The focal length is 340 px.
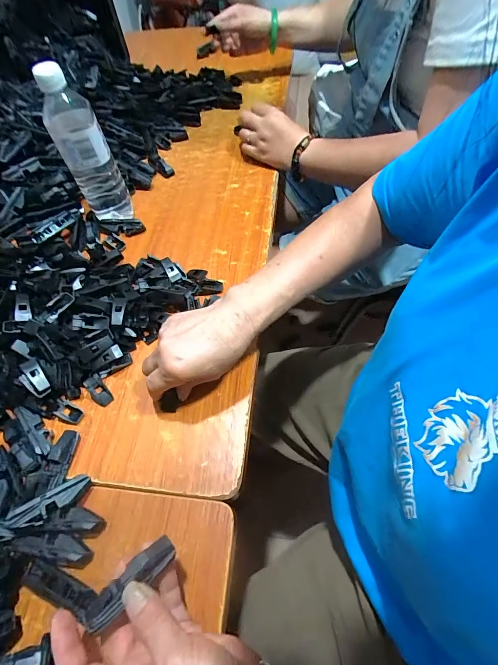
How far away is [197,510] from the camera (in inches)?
13.10

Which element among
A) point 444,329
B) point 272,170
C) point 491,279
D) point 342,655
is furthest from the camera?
point 272,170

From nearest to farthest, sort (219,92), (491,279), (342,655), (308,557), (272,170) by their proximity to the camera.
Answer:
(491,279) < (342,655) < (308,557) < (272,170) < (219,92)

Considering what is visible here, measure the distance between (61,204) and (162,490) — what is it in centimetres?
50.4

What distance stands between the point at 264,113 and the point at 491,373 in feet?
1.891

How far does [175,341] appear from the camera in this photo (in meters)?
0.330

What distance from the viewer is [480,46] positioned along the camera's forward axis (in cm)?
34.9

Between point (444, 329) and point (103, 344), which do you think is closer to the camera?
point (444, 329)

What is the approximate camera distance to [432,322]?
0.237m

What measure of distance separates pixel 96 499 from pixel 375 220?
40.6 centimetres

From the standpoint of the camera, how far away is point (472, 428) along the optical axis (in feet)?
0.647

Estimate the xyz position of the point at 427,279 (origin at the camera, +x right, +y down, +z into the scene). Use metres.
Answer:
(0.135, -0.040, 0.257)

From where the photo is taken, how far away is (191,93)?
2.470ft

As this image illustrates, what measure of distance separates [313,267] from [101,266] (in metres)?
0.326

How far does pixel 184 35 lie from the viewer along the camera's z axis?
101.9 centimetres

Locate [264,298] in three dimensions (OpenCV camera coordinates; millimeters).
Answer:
(16, -34, 337)

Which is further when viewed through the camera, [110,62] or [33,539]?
[110,62]

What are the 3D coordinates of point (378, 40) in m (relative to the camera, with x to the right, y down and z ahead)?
(0.194, -0.436, 0.506)

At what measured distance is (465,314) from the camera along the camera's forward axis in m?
0.214

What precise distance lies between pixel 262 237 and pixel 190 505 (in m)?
0.379

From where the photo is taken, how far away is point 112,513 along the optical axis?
1.113 ft

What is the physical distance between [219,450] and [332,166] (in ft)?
1.512

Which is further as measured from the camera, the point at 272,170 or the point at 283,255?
the point at 272,170
